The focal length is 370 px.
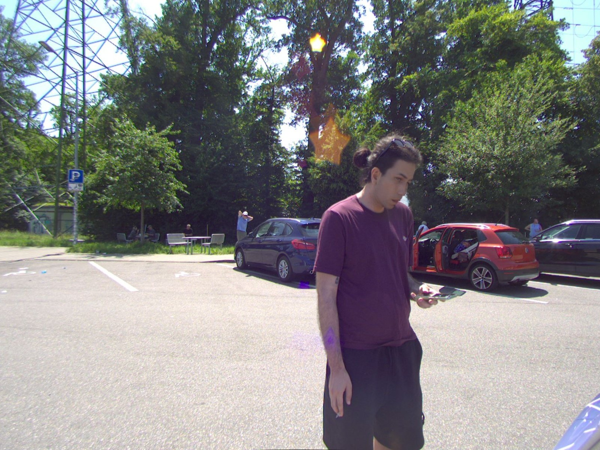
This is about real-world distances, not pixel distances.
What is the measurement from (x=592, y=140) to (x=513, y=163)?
348 inches

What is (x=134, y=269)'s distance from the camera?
11238 millimetres

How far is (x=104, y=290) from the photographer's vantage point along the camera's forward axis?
25.8 feet

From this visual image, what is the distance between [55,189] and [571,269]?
3672cm

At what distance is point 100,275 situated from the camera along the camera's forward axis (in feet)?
32.7

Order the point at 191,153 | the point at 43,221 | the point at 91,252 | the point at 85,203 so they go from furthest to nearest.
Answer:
the point at 43,221
the point at 85,203
the point at 191,153
the point at 91,252

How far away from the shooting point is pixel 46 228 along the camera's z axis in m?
36.9

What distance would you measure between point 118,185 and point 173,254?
451 centimetres

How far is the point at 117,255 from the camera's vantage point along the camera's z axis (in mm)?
15190

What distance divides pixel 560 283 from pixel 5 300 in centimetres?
1200

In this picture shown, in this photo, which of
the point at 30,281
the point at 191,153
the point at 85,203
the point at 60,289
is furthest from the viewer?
the point at 85,203

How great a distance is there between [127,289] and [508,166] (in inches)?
634

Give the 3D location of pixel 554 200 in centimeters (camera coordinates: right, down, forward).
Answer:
(1203, -114, 1757)

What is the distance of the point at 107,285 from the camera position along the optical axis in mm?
8452

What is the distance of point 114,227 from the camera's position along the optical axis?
30449 millimetres

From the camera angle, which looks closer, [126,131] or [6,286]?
[6,286]

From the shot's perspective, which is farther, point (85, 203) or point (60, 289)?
point (85, 203)

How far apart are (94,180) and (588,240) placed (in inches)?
1246

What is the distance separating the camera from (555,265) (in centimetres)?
961

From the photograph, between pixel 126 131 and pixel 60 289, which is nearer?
pixel 60 289

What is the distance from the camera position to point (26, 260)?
1352 centimetres

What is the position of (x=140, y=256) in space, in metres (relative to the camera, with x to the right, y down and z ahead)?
(-6.44, 1.21, 15.06)

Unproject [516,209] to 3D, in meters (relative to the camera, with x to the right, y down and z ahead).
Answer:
(12.53, -0.88, 21.57)
